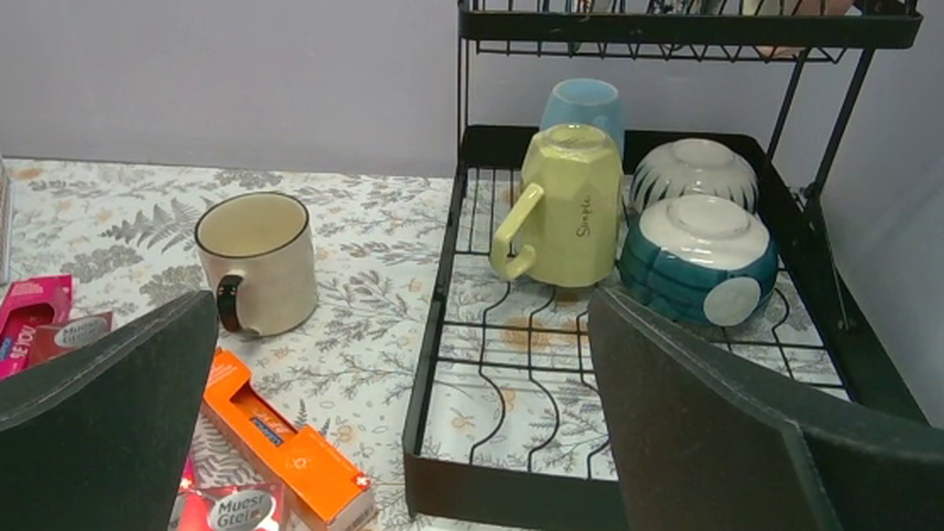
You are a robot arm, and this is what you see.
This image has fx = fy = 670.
Which side edge of the frame is the pink carton at pixel (41,299) farthest from: right or left?
(A) left
(B) right
(B) right
Should someone behind the camera, looking the same way, grab the cream mug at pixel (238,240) with their right or left hand to avoid reaching across their body?
(A) right
(B) left
(B) left
Want the cream mug closer to the image centre? Push it from which side, left or right?
(A) left
(B) right
(A) left
Which way must the camera pan, left or right, for the pink carton at pixel (41,299) to leave the frame without ever passing the middle?
(A) left
(B) right
(B) right
